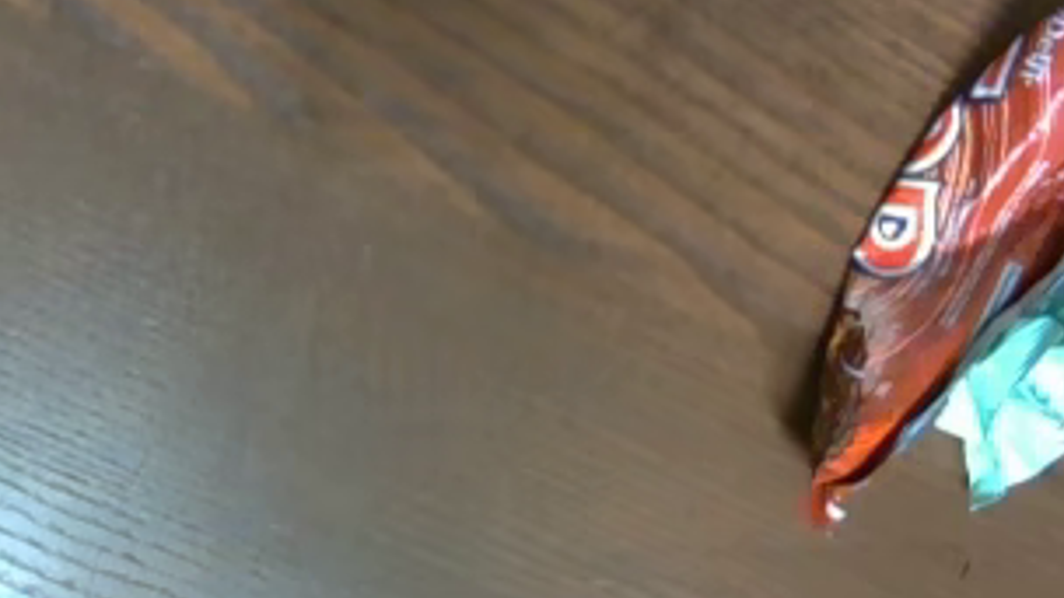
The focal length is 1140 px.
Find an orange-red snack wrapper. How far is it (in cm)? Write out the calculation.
Position in the image: (1013, 187)
Opposite edges: (894, 188), (1013, 302)
Size in pixels = sqrt((1013 - 894)^2 + (302 - 188)^2) = 165 px
True size: about 4.6 cm
Depth = focal length * true size / size in pixels = 1140 * 4.6 / 165 = 31.8 cm
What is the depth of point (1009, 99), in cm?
31.2
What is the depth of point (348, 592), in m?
0.326
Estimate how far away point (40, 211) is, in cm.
30.7
